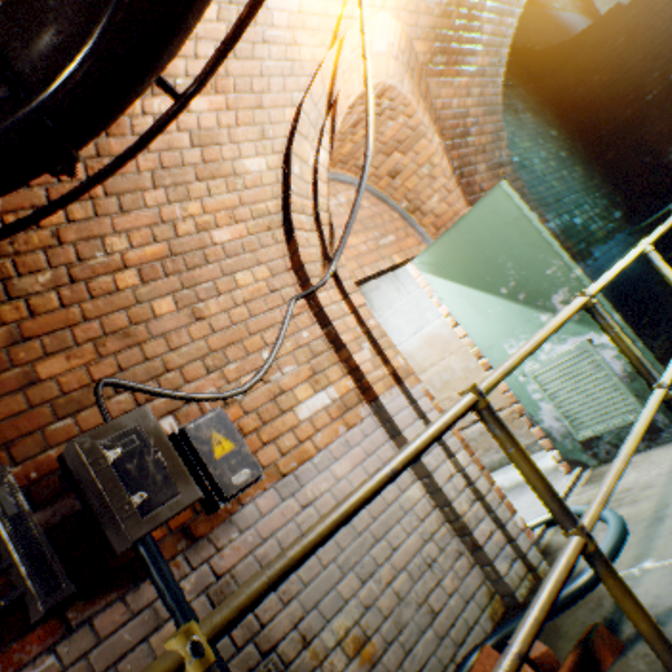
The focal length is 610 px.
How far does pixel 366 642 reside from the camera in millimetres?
3020

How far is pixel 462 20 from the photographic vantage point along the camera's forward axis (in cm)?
551

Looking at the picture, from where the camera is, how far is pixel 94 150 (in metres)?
2.76

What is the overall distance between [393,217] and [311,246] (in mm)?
1829

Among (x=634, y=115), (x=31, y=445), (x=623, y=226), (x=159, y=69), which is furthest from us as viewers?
(x=634, y=115)

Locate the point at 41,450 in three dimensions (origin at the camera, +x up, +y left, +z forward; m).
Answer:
(-0.47, 1.21, 2.37)

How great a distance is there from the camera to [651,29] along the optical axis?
9.86 m

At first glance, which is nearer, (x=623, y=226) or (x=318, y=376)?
(x=318, y=376)

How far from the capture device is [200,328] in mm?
3196

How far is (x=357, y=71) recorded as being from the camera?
14.0 ft

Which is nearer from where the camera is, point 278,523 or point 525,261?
point 278,523

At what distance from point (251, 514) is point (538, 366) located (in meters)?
2.91

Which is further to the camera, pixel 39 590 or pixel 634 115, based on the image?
pixel 634 115

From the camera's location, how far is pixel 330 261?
397 centimetres

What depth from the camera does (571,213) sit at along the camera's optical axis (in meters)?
8.12

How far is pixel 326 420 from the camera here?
3.57 meters

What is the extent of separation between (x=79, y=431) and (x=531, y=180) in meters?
6.79

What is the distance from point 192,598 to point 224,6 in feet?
9.74

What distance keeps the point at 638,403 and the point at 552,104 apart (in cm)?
716

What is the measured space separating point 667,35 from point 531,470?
33.1 ft

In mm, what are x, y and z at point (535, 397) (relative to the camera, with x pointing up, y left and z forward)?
(-472, -1520, 5209)

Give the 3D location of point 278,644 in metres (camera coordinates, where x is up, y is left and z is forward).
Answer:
(-1.34, 0.27, 2.72)

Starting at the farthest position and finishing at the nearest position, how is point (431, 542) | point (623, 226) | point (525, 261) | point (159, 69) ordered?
point (623, 226)
point (525, 261)
point (431, 542)
point (159, 69)
